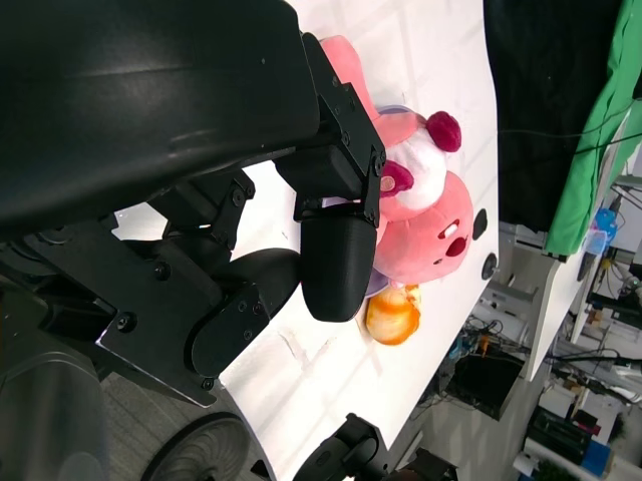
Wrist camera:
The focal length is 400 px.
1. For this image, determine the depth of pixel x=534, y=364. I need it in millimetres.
1350 millimetres
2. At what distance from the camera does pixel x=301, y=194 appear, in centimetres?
13.8 centimetres
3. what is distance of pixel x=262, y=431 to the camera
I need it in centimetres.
40.0 centimetres
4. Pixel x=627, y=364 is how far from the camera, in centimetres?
196.4 centimetres
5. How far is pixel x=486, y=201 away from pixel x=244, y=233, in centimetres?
51.7 centimetres
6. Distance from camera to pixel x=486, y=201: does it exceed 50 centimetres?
yes
